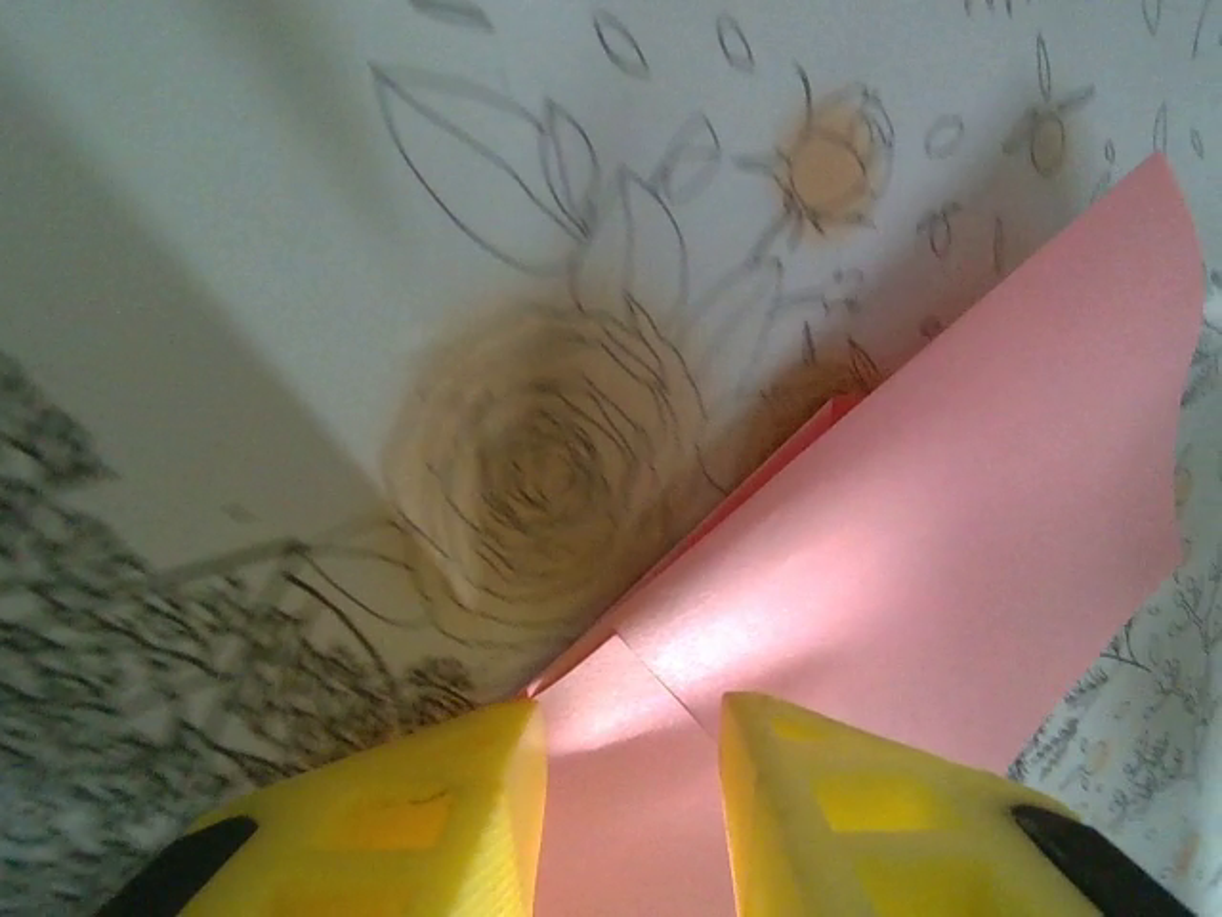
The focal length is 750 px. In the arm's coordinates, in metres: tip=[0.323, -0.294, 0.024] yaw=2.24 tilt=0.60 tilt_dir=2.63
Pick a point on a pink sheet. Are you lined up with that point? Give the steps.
Pink sheet: at (936, 568)
Going straight down, the gripper lands at: (612, 714)
Offset right in the image ≈ 0.061 m
Offset up in the image ≈ 0.008 m
Image right, in the arm's axes = (cos(yaw), sin(yaw)) = (cos(2.24), sin(2.24)) = (-0.620, 0.784)
Image up, in the arm's axes = (-sin(yaw), cos(yaw)) = (-0.784, -0.620)
Move = offset right × image right + offset up × image up = 0.061 × (-0.620, 0.784) + 0.008 × (-0.784, -0.620) = (-0.044, 0.043) m
New position = tip + move = (0.323, -0.294) + (-0.044, 0.043) = (0.279, -0.251) m
Distance to move = √((-0.044)² + 0.043²) = 0.062 m
Lined up (within 0.02 m)? 0.062 ≥ 0.02, so no
